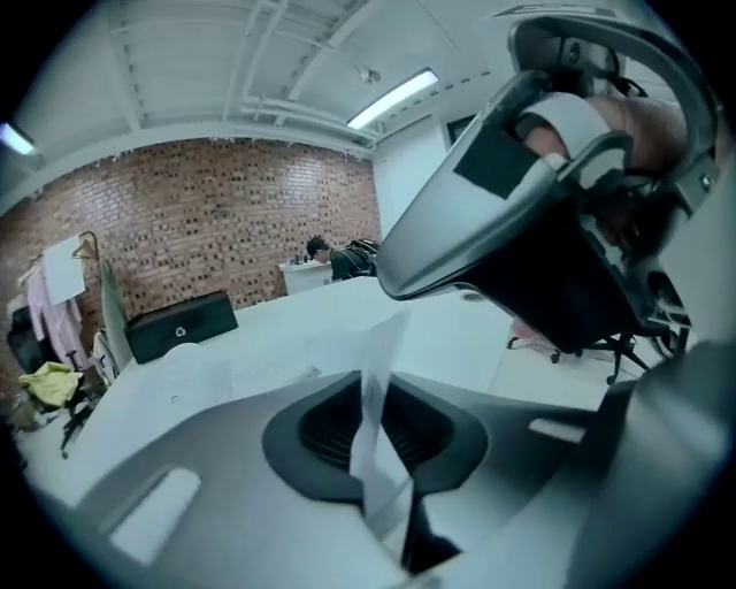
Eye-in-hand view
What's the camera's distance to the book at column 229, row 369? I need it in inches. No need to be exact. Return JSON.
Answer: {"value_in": 7}
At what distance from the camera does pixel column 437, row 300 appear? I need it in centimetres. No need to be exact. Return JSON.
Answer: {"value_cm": 37}
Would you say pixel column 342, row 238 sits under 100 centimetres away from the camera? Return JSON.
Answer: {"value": false}
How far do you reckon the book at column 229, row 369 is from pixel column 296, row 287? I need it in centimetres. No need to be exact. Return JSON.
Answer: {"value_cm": 170}
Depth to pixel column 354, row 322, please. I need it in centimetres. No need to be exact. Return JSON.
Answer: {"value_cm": 32}
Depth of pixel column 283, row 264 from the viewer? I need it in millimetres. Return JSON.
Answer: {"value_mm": 1985}
